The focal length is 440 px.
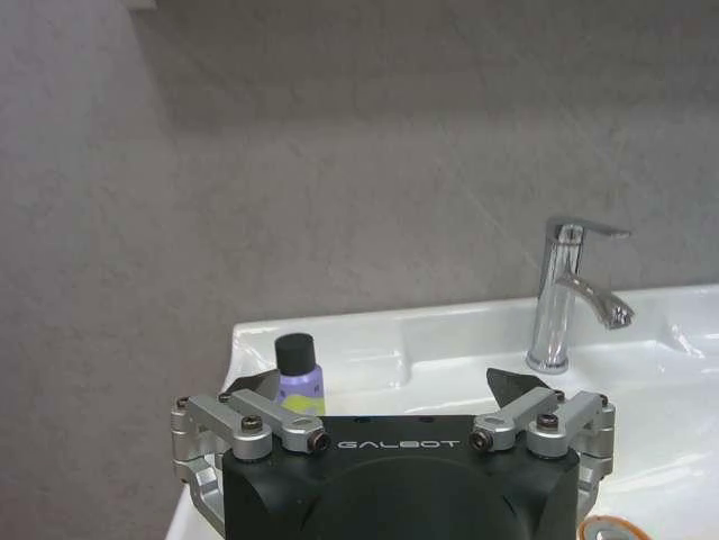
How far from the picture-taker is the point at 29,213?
1.662 ft

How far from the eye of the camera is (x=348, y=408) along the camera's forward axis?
494 mm

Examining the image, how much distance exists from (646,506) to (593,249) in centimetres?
31.3

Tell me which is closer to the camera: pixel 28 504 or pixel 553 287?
pixel 553 287

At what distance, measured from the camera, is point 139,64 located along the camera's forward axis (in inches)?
18.86

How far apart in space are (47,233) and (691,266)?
0.85 meters

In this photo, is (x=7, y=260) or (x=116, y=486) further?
(x=116, y=486)

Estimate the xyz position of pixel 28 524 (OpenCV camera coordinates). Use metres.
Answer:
(-0.469, 0.350, 0.618)

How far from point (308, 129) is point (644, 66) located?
42.2cm

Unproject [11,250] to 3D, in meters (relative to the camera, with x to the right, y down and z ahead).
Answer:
(-0.411, -0.030, 0.515)

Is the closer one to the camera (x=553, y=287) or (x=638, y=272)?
(x=553, y=287)

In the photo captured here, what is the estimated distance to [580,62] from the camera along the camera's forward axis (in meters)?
0.53

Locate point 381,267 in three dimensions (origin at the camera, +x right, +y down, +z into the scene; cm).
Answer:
(2.5, -1.1, 57.2)

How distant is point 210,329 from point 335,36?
382 mm

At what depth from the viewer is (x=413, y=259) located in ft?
1.89

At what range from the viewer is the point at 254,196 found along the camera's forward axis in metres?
0.53

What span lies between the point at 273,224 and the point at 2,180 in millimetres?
304

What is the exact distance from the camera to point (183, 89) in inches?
19.31

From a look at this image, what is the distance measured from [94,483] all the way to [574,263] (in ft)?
2.27

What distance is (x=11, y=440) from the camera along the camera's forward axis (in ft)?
1.90

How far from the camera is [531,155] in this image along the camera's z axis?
0.56 metres
